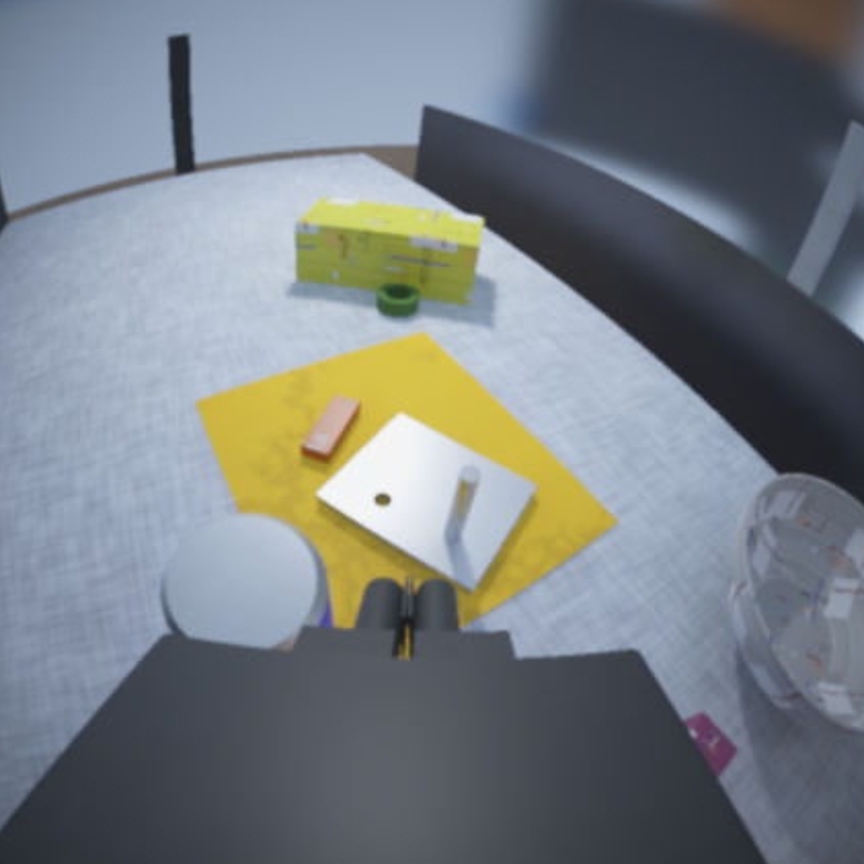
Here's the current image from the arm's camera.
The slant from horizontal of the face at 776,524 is 48°.
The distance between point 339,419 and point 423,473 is 83 mm.
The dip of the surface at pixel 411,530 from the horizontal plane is 0°.
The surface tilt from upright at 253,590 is 90°.
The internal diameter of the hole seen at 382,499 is 14 mm.
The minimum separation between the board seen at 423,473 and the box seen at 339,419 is 16 mm.
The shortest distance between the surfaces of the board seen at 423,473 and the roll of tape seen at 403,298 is 165 mm.
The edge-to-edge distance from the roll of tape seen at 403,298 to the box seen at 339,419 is 155 mm.
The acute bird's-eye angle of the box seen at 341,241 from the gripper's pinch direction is 7°.
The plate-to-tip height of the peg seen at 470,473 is 67 mm.
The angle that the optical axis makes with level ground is 45°.
